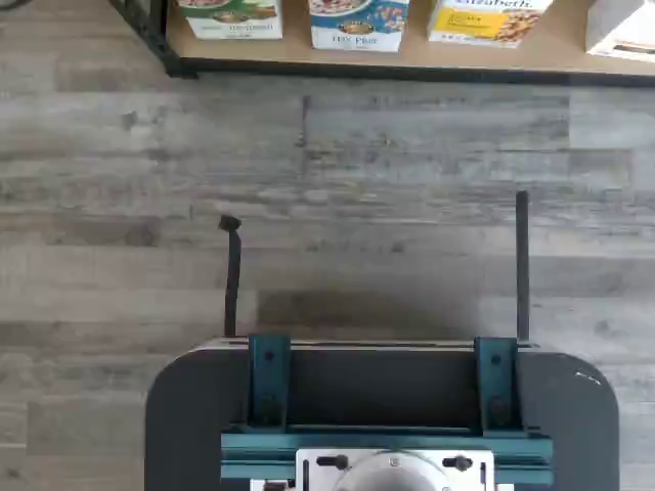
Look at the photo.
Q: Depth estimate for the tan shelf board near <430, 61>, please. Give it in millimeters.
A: approximately 916 mm
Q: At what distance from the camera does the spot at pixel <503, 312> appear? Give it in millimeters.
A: approximately 977 mm
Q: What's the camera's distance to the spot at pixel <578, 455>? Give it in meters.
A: approximately 0.628 m
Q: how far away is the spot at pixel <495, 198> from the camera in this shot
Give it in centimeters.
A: approximately 98.4 cm
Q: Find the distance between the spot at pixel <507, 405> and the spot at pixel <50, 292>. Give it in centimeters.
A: approximately 75.2 cm
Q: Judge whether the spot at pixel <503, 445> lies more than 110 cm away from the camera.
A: nope
